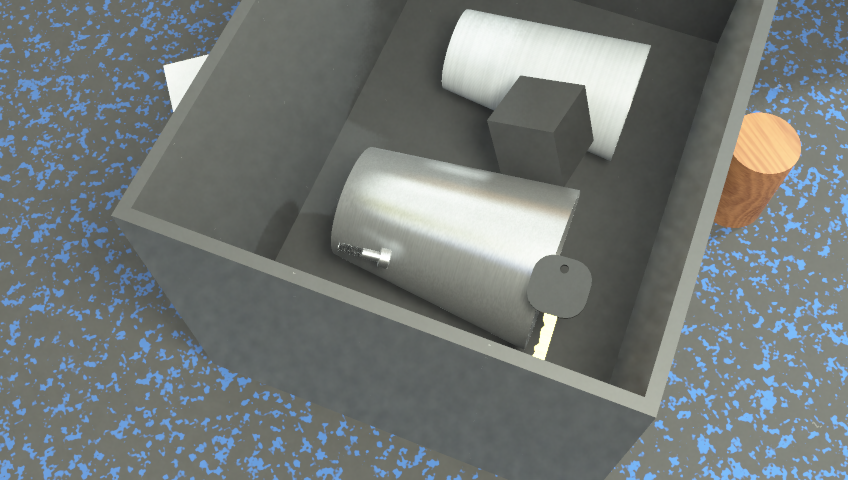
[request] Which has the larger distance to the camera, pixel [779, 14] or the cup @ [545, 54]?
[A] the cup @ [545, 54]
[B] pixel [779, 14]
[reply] [B]
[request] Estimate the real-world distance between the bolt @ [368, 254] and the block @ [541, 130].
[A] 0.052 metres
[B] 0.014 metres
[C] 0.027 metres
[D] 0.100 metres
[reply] [D]
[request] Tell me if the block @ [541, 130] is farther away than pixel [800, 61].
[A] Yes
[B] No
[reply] [B]
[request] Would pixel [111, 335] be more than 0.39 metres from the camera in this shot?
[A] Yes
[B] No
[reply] [A]
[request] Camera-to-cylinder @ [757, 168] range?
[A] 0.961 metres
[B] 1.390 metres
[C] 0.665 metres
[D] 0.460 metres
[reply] [D]
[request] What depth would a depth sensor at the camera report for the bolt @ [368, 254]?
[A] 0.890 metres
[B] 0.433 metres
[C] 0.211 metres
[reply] [B]
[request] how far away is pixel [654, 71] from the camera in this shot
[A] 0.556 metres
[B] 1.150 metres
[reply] [A]
